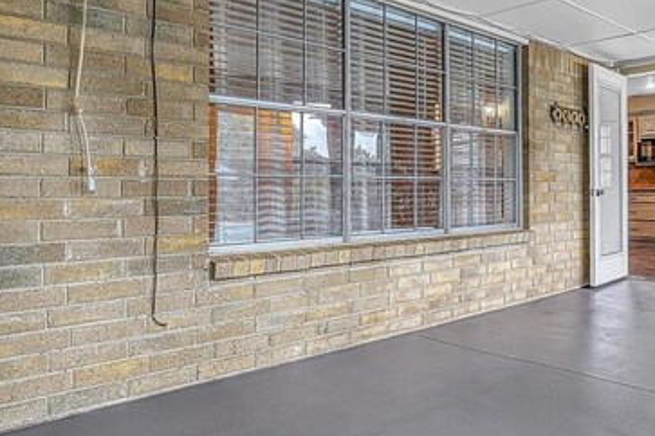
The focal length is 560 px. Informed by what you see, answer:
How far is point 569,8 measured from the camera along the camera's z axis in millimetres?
3979

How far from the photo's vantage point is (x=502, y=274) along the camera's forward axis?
4.71m

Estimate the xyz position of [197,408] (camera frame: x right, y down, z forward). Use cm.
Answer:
(-59, 88, 282)

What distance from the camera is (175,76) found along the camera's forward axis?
9.81 ft

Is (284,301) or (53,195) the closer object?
(53,195)

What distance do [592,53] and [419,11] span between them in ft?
7.95

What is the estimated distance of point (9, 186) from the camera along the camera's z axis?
2619 millimetres

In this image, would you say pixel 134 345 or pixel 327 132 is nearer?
pixel 134 345

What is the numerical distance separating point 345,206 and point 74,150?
1.64 meters

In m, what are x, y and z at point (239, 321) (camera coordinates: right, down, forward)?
(-0.47, 0.56, 3.25)

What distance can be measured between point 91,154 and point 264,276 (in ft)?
3.62

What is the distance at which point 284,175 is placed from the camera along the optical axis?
3506mm

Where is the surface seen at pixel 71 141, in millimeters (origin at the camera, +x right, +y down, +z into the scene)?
(-1145, -361, 2738)

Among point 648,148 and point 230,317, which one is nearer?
point 230,317

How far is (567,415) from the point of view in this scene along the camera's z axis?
2.48m

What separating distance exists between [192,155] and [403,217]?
1712mm

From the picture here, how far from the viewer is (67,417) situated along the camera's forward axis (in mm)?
2783

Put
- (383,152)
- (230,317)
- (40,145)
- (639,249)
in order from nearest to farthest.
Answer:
(40,145) < (230,317) < (383,152) < (639,249)

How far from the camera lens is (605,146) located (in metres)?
5.50

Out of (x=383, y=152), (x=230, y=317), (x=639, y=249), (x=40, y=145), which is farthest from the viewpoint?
(x=639, y=249)

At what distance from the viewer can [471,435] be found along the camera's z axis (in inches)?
92.5

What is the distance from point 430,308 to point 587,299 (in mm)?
1770

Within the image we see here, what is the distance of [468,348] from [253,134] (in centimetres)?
192
